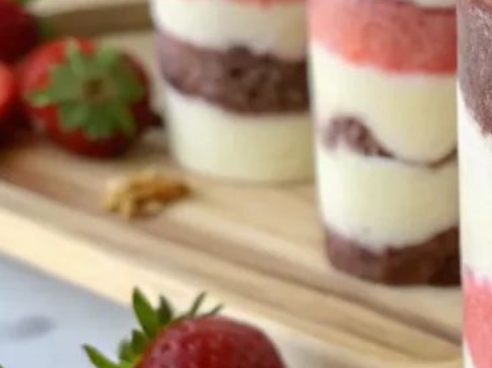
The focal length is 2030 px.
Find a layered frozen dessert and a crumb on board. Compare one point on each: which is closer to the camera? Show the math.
Layered frozen dessert: pixel (403, 8), depth: about 36.0 cm
Crumb on board: pixel (142, 193), depth: about 40.8 cm
Depths: 36.0 < 40.8
Answer: layered frozen dessert
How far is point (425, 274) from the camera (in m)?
0.384
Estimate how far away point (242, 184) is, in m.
0.424
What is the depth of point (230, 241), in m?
0.399
